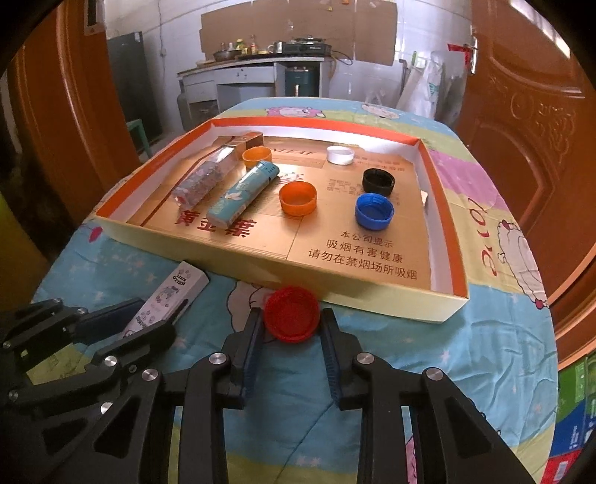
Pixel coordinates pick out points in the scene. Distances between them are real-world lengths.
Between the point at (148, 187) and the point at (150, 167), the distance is 2.3 centimetres.
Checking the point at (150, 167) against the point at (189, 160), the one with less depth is the point at (150, 167).
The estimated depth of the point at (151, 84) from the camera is 170.0 centimetres.
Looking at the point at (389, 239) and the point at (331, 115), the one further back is the point at (331, 115).
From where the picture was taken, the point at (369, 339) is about 11.8 centimetres away.
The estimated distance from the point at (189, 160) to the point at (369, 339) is 28.0 centimetres.
